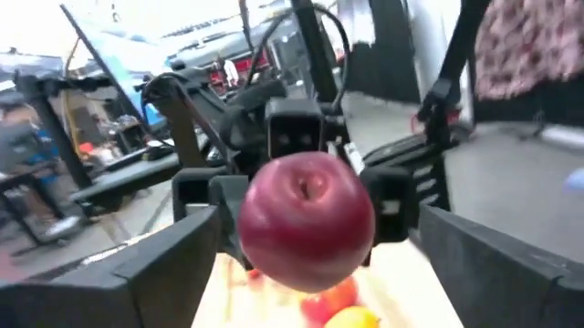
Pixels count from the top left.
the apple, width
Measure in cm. Somewhere near 6.5 cm.
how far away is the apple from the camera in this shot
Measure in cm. Somewhere near 12.7 cm.
